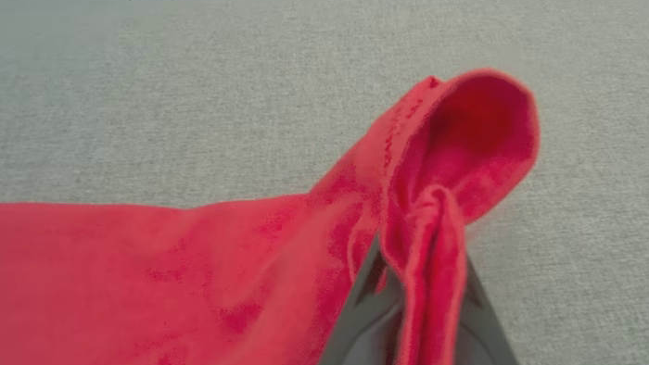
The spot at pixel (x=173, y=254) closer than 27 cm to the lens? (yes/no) Yes.
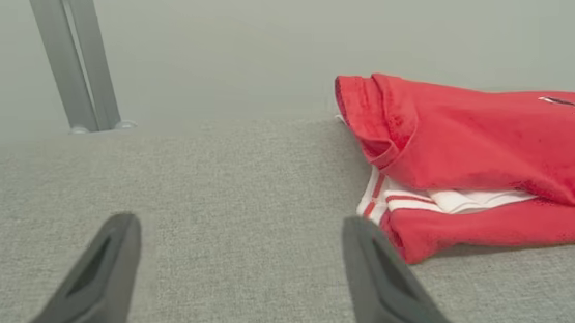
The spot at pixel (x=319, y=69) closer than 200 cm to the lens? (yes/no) Yes.
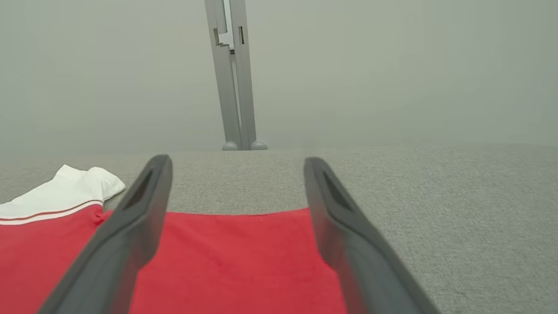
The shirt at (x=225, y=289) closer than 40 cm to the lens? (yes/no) Yes.
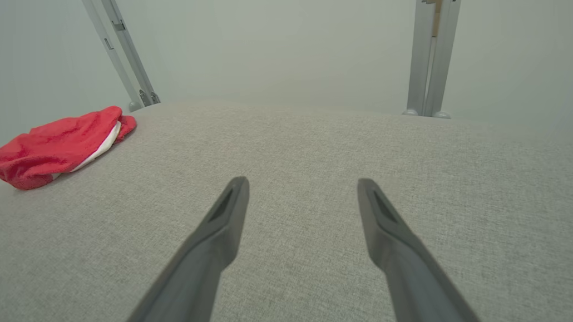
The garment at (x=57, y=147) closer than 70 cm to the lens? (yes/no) Yes.
